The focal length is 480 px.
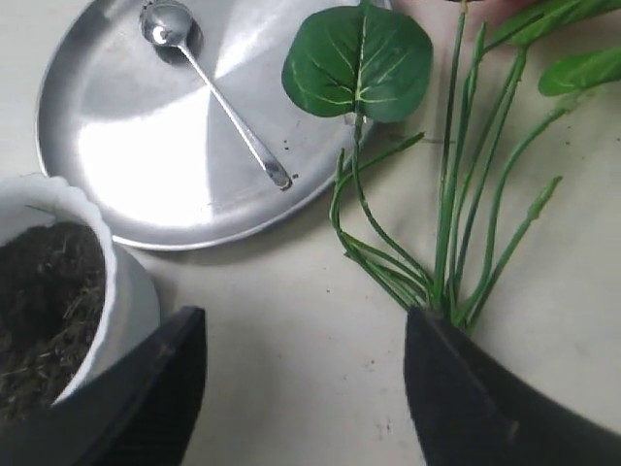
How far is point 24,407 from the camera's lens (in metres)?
0.216

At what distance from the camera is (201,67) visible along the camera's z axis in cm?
34.6

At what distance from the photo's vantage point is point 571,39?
0.935ft

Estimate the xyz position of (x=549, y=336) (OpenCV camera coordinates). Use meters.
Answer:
(0.114, 0.058, 0.229)

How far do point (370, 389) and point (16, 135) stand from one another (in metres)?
0.317

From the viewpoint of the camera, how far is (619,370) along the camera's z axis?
217mm

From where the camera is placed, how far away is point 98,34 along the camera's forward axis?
0.376 metres

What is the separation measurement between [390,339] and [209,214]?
0.133 metres

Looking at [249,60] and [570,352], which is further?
[249,60]

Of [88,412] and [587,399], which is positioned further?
[587,399]

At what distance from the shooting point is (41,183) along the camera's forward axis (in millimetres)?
230

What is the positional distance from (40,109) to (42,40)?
0.090 meters

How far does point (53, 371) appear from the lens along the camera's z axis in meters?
0.226

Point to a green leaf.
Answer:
(359, 63)

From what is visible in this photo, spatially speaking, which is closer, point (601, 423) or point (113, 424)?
point (113, 424)

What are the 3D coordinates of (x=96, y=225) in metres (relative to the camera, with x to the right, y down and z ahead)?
(-0.095, 0.006, 0.214)

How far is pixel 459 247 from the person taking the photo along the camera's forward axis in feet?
0.832

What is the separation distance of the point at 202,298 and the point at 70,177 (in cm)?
13.4
